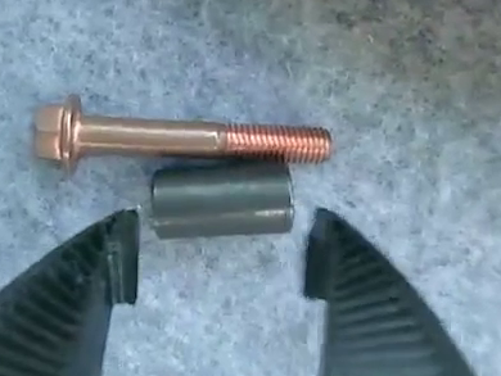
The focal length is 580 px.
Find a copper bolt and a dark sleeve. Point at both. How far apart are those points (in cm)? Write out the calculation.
Copper bolt: at (177, 136), depth ~ 15.0 cm
Dark sleeve: at (221, 203), depth ~ 14.9 cm
Offset in the image plane ~ 2.1 cm
Depth offset = 15.0 - 14.9 = 0.1 cm
Total distance = sqrt(offset in the image plane**2 + depth offset**2) = sqrt(2.1**2 + 0.1**2) = 2.1 cm
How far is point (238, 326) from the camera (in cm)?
16.4
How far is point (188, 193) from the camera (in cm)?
15.0
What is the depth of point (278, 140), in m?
0.153
